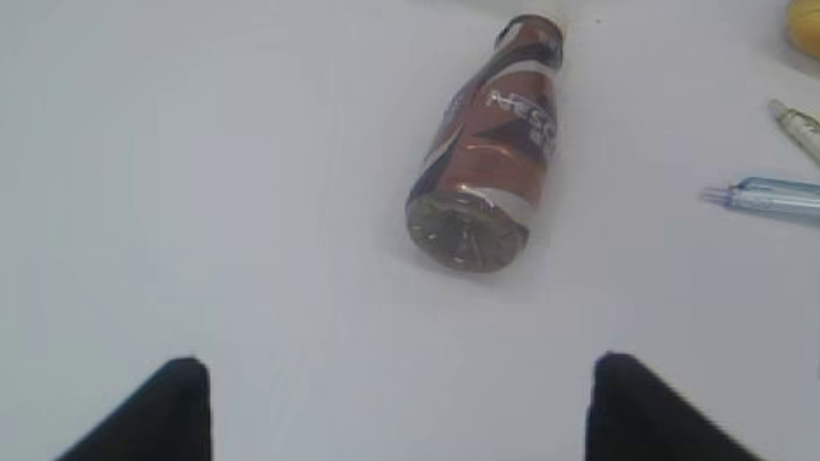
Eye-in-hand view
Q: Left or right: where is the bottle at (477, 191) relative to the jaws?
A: Right for the bottle at (477, 191).
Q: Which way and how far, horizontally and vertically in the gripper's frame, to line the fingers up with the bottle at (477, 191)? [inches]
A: The gripper should go 1.4 inches to the right and 2.4 inches down.
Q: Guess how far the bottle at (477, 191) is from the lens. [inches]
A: About 14.5 inches from the camera.
